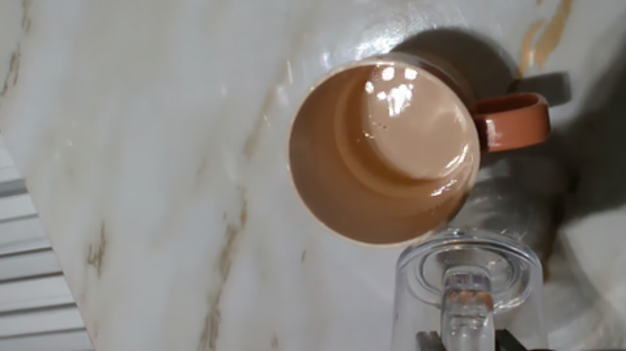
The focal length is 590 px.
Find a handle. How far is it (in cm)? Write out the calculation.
Position in the image: (510, 115)
Endpoints: (478, 128), (548, 114)
Size in the image = √((548 − 478)² + (128 − 114)²) = 71 px
Actual size ≈ 3.2 cm
Depth = focal length × actual size / size in the image = 590 × 3.2 / 71 = 26.6 cm
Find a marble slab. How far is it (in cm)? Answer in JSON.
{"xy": [150, 69], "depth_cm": 36.9}
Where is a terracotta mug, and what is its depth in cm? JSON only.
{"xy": [394, 128], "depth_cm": 33.9}
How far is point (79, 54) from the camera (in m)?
0.376
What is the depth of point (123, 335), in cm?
43.8
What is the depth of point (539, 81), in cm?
32.4
